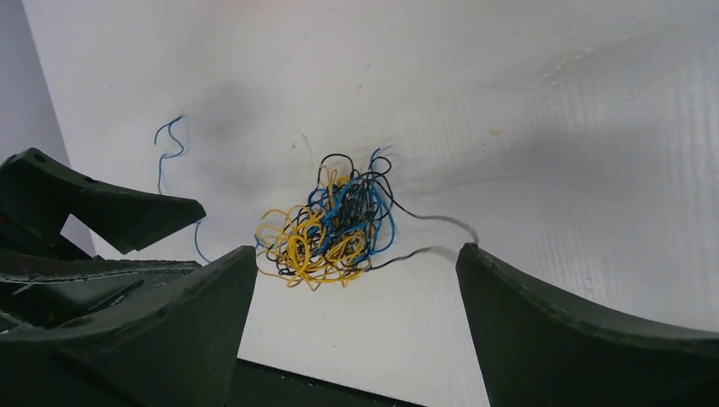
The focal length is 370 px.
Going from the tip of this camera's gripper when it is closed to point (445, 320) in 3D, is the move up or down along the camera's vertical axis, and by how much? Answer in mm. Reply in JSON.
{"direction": "down", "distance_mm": 69}

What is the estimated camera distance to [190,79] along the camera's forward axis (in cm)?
40.0

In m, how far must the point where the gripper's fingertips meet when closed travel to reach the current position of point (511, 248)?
0.132

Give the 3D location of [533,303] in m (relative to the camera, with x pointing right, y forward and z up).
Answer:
(0.041, 0.084, -0.023)

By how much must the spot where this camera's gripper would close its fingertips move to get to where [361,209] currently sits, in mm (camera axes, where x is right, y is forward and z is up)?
(5, 142, 14)

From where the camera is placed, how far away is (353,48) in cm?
27.3

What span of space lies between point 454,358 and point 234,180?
0.900 ft

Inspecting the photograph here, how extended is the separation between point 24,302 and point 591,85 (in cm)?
32.6

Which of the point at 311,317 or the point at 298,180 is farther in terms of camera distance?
the point at 311,317

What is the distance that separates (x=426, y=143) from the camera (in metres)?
0.253

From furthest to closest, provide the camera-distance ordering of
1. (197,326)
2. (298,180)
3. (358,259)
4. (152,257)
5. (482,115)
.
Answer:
(152,257) → (298,180) → (358,259) → (482,115) → (197,326)

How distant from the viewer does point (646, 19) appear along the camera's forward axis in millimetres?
175

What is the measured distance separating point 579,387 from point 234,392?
0.511 m

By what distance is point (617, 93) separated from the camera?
18.7 centimetres

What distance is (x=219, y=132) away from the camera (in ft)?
1.273

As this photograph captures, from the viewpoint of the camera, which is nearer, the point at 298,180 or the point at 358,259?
the point at 358,259

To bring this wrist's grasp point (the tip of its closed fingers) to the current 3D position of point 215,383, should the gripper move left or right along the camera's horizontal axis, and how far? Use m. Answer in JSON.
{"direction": "left", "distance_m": 0.040}

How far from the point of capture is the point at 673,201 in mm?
182

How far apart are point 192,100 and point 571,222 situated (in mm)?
386

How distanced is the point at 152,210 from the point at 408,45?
232 millimetres

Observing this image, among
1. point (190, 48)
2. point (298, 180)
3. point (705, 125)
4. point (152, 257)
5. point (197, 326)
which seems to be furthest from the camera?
point (152, 257)

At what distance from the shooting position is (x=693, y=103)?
0.171 metres

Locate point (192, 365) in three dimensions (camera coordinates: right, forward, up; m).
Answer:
(-0.042, 0.092, -0.041)

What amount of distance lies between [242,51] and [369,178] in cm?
17.9

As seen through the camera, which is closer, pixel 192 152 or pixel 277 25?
pixel 277 25

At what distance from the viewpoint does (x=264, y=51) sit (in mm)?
327

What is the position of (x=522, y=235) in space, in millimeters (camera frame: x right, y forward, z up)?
(104, 228, -19)
